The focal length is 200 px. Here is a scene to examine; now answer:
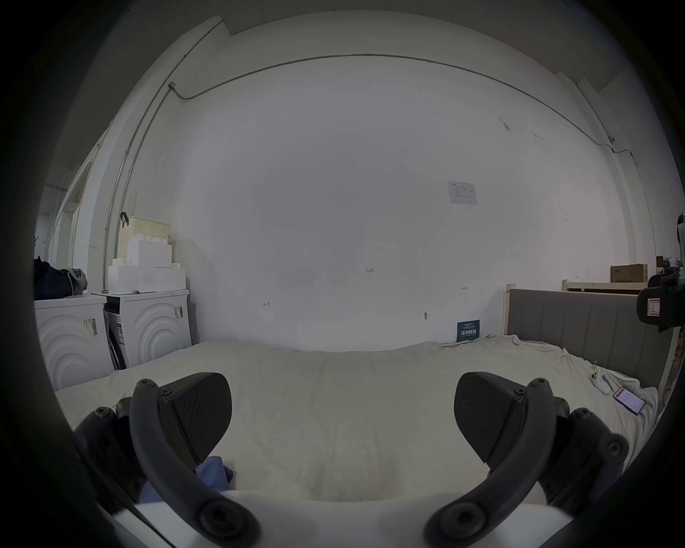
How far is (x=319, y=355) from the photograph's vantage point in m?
1.027

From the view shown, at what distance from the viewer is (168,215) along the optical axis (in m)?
1.284

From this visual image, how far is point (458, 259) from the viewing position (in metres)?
1.141

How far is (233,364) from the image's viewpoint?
817mm

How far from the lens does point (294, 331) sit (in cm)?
118.7

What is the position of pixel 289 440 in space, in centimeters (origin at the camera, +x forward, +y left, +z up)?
(38.1, 13.5, -41.5)

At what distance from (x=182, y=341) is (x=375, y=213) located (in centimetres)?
151.5

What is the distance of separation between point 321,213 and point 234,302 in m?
0.815

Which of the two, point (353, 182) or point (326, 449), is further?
point (353, 182)

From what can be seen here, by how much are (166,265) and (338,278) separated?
114.7cm

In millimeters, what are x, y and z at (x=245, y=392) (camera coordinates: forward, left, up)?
(585, 347, -419)

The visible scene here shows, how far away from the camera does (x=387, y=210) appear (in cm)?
117.2

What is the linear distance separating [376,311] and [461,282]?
1.890 feet

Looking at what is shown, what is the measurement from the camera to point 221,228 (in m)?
1.240

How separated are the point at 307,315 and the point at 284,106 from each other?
1.639m

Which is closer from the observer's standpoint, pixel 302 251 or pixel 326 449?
pixel 326 449

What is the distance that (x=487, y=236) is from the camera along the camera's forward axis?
3.703ft

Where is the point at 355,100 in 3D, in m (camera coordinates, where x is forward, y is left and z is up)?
(1.194, -0.097, 1.358)

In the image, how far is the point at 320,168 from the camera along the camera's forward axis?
1.198 metres

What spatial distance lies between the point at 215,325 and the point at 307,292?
0.744 meters
